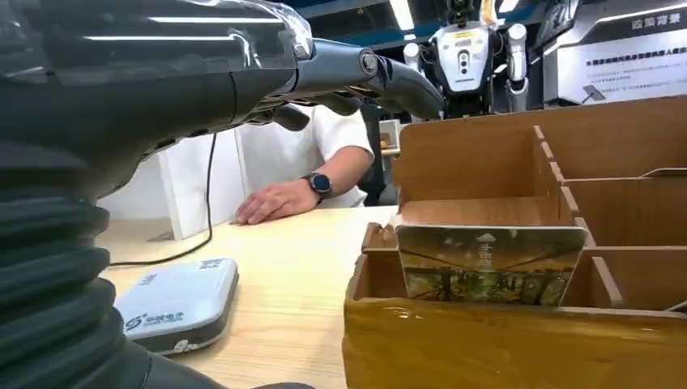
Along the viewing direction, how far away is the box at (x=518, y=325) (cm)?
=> 12.3cm.
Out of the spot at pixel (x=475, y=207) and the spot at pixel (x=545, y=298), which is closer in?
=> The spot at pixel (x=545, y=298).
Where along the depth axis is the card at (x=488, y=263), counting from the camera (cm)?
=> 11.5cm.
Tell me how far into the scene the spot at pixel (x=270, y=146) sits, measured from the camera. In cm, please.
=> 84.6cm.
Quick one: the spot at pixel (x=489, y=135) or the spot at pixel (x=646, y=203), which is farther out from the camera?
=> The spot at pixel (x=489, y=135).
